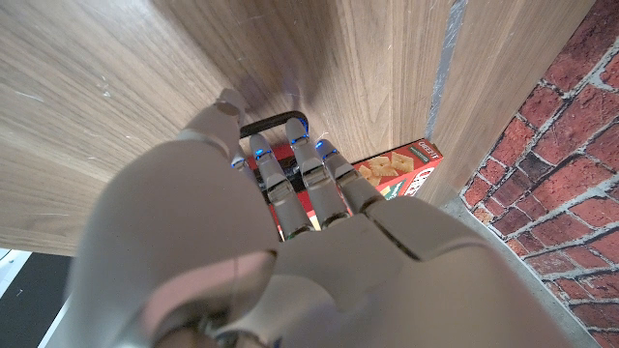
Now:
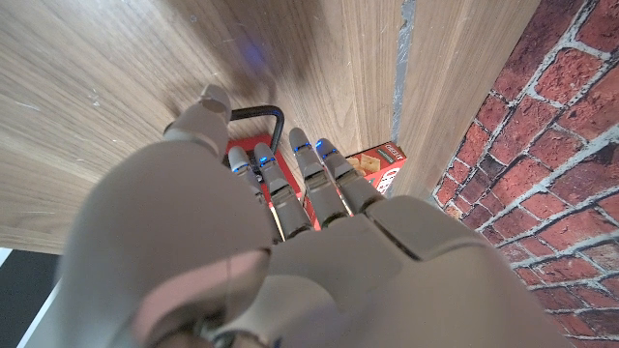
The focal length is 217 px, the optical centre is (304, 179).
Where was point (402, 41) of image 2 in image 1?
[452, 20]
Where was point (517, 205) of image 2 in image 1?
[565, 210]
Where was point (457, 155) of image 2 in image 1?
[492, 153]
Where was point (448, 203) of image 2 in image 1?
[477, 205]
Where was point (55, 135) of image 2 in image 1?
[63, 131]
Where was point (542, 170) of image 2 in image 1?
[601, 172]
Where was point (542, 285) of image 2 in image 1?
[589, 300]
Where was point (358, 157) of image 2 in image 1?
[388, 155]
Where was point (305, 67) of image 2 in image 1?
[340, 51]
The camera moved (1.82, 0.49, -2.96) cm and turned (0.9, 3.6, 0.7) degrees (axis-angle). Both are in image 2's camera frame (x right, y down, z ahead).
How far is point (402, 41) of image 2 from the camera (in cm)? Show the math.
In image 1: (452, 20)
Lens distortion: small, but non-square pixels can throw off triangulation
Depth by eye ≈ 27.0 cm
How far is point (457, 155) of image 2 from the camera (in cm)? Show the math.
In image 1: (492, 153)
Lens distortion: small
Corrected for the turn = (492, 153) rotated by (-0.9, -3.6, -0.7) degrees = (469, 156)
Shift in x = 469 - 457 = 12 px
Pixels from centre = 469 - 304 = 165 px
Depth = (focal length * move right - pixels from centre * move ahead) / shift = (217 * 1.82 - 165 * (-2.96)) / 12 = (394.94 - (-488.4)) / 12 = 883.34 / 12 = 73.6 cm
